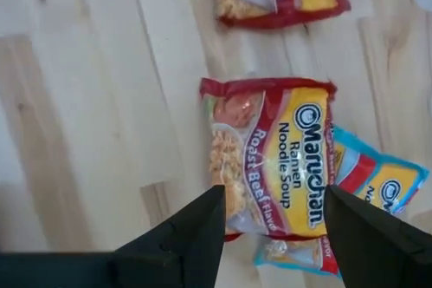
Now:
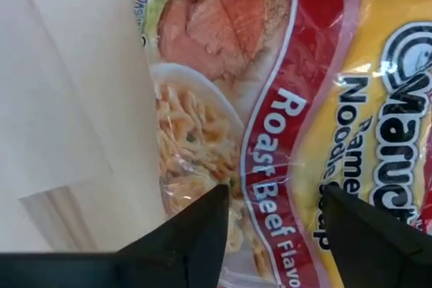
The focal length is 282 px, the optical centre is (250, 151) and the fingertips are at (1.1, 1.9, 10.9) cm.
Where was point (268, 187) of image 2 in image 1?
[255, 175]
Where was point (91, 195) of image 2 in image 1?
[172, 188]
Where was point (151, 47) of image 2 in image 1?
[211, 117]
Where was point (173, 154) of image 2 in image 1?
[217, 159]
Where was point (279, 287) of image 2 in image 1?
[265, 230]
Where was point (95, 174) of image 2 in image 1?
[176, 177]
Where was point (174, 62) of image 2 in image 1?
[220, 122]
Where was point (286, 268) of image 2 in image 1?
[267, 218]
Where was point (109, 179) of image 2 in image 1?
[182, 180]
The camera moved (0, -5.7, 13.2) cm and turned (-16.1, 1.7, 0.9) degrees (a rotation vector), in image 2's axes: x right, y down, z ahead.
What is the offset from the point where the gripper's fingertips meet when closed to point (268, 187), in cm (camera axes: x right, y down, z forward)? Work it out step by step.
Match in image 1: (255, 175)
Lens distortion: small
Corrected for the turn = (255, 175) rotated by (16.1, -1.7, -0.9) degrees = (246, 95)
Shift in y = 95 - 187 = -92 px
Pixels from centre = 95 - 151 = -56 px
Depth = (focal length * move down - pixels from centre * move ahead) / shift = (282 * (-5.7) - (-56) * 13.2) / (-92) = (-1607.4 - (-739.2)) / (-92) = -868.2 / (-92) = 9.4 cm
Right of the camera = (x - centre x) * depth / focal length = (268 - 250) * 9.4 / 282 = 0.6 cm
Down from the camera = (y - centre y) * depth / focal length = (187 - 151) * 9.4 / 282 = 1.2 cm
From the fingertips = (right, down, depth) - fingertips = (0.6, 1.2, 9.4) - (1.1, 1.9, 10.9) = (-0.5, -0.7, -1.5) cm
If I closed now, would that point be between the fingertips? maybe
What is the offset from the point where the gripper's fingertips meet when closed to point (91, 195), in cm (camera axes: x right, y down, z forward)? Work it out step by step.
Match in image 1: (172, 188)
Lens distortion: small
Corrected for the turn = (172, 188) rotated by (16.1, -1.7, -0.9) degrees = (163, 110)
Shift in y = 110 - 195 = -85 px
Pixels from centre = 110 - 151 = -41 px
Depth = (focal length * move down - pixels from centre * move ahead) / shift = (282 * (-5.7) - (-41) * 13.2) / (-85) = (-1607.4 - (-541.2)) / (-85) = -1066.2 / (-85) = 12.5 cm
Right of the camera = (x - centre x) * depth / focal length = (91 - 250) * 12.5 / 282 = -7.0 cm
Down from the camera = (y - centre y) * depth / focal length = (195 - 151) * 12.5 / 282 = 2.0 cm
From the fingertips = (right, down, depth) - fingertips = (-7.0, 2.0, 12.5) - (1.1, 1.9, 10.9) = (-8.1, 0.1, 1.6) cm
If I closed now, would that point be between the fingertips? no
